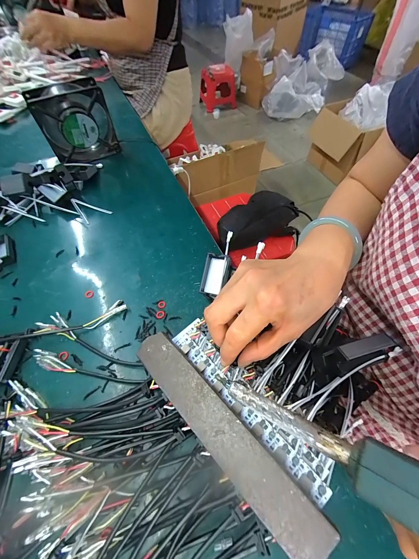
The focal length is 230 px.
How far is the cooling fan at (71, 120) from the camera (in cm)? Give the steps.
Edges: (59, 83), (86, 162)
Physical size ≈ 15.8 cm
Apparent size = √((86 − 59)² + (162 − 83)²) = 83 px
Depth = focal length × physical size / apparent size = 230 × 15.8 / 83 = 43.8 cm
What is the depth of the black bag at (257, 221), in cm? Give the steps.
Edges: (217, 230), (297, 208)
Physical size ≈ 23.6 cm
Apparent size = √((297 − 217)² + (230 − 208)²) = 83 px
Depth = focal length × physical size / apparent size = 230 × 23.6 / 83 = 65.4 cm
